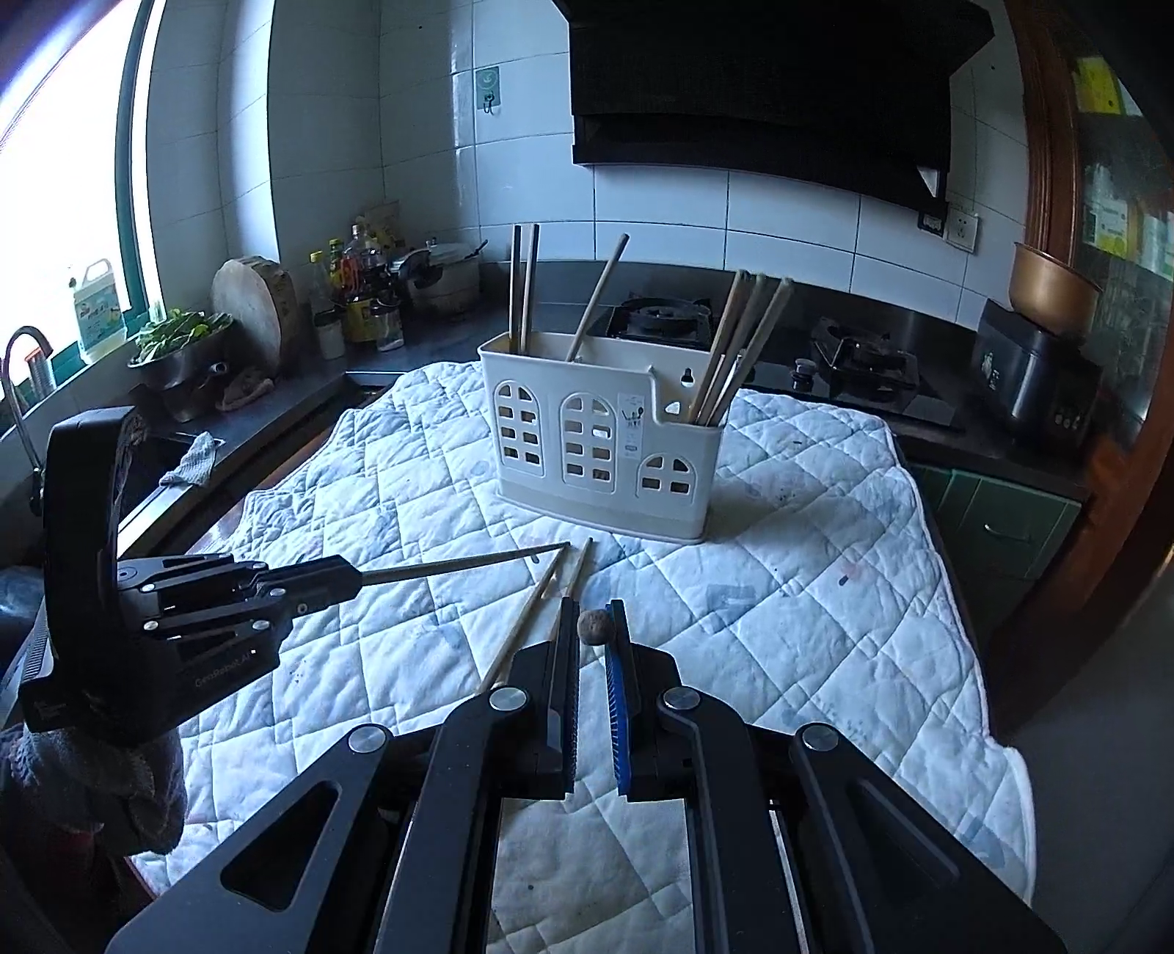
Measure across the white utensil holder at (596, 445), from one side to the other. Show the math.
Physical size ≈ 15.7 cm
Edge pixels: (582, 523), (607, 339)
Size in the image = √((607 - 582)² + (523 - 339)²) = 186 px
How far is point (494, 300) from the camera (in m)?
1.154
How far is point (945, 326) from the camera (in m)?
0.823
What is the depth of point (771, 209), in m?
0.847
